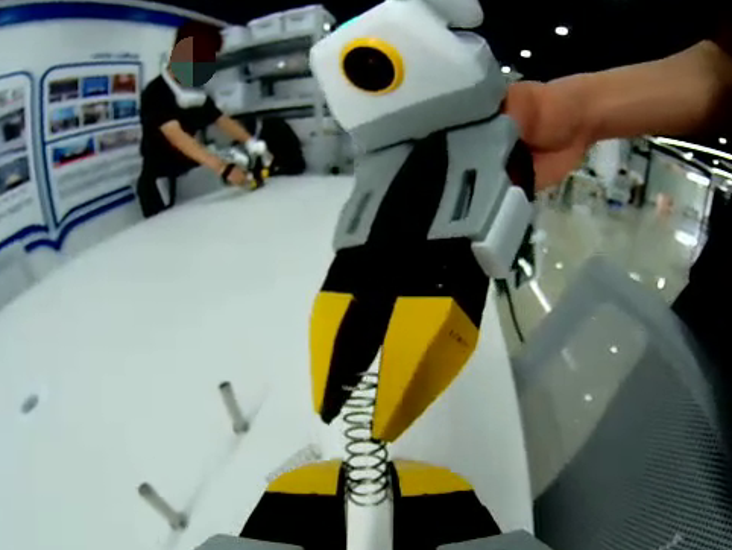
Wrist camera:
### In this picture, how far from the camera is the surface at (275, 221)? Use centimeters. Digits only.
89.4

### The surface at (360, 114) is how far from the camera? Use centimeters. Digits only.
13.5

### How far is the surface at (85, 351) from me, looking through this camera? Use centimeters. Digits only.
34.4

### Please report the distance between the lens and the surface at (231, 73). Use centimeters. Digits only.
277.8

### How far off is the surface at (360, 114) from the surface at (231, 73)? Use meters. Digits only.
3.687

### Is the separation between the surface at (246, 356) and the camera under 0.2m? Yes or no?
no

